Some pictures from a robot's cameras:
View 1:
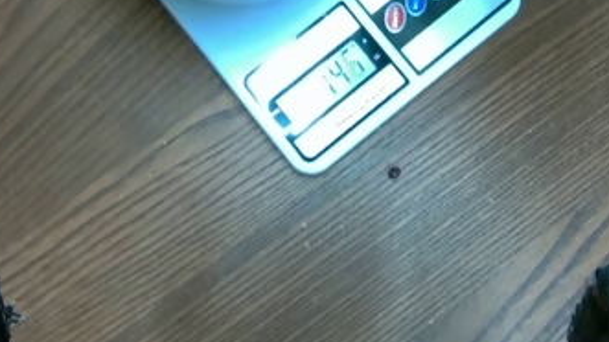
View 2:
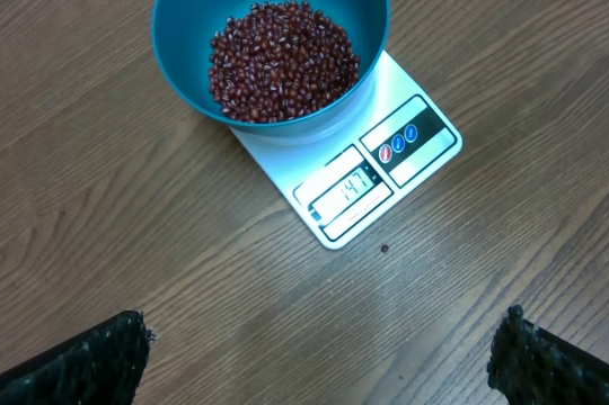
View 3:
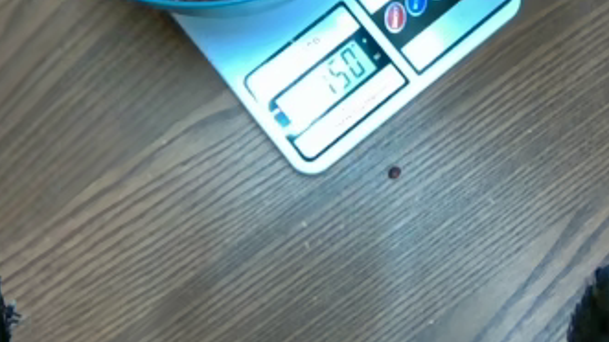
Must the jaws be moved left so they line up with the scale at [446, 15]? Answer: No.
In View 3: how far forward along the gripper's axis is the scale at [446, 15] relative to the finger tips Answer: Around 230mm.
